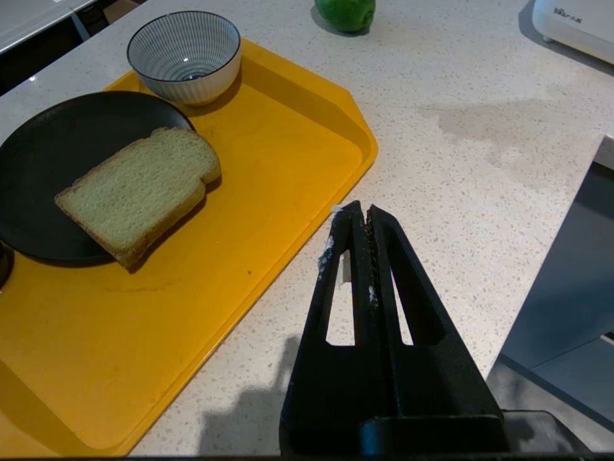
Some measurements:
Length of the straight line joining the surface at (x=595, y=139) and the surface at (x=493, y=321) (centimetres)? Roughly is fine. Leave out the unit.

26

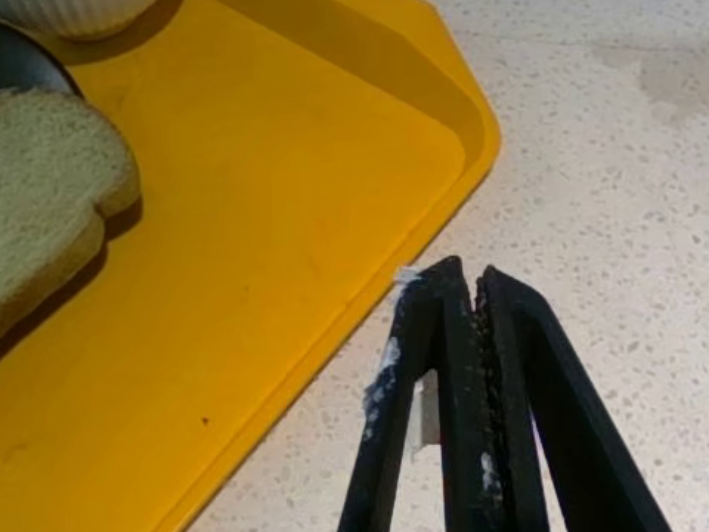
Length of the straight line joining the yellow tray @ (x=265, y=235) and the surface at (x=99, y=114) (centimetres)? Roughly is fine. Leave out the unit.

9

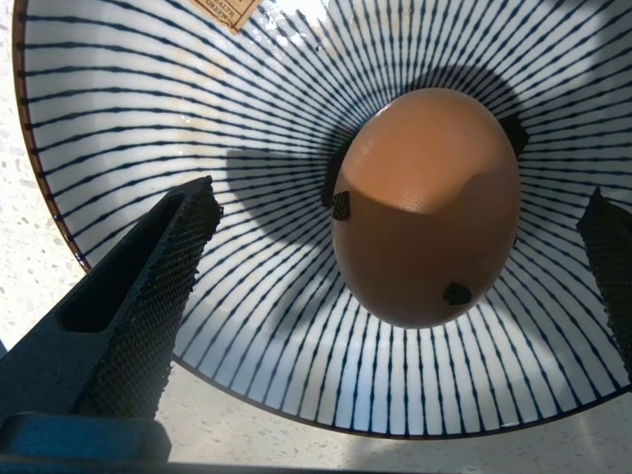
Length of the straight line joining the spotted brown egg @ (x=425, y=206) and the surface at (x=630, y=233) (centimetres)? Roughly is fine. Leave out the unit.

4

